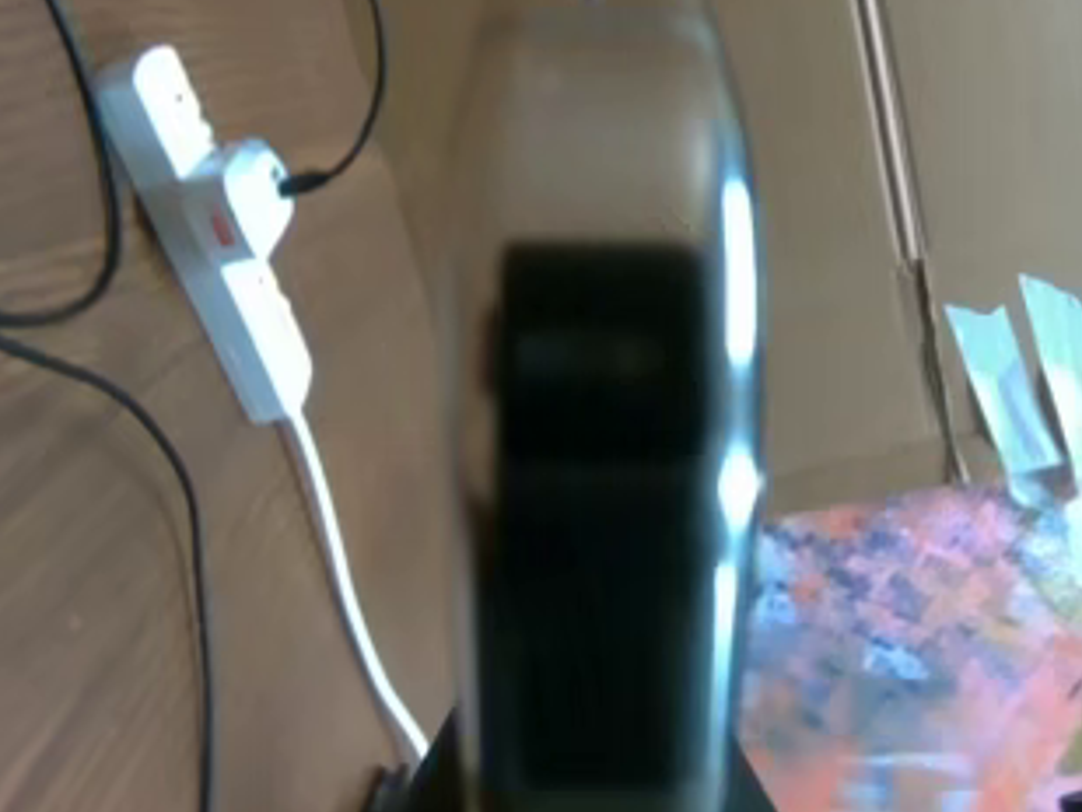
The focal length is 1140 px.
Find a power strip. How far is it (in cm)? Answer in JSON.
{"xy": [222, 211], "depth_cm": 54.6}
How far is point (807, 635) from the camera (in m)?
1.135
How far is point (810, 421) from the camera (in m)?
1.070
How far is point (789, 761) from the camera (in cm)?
117.8
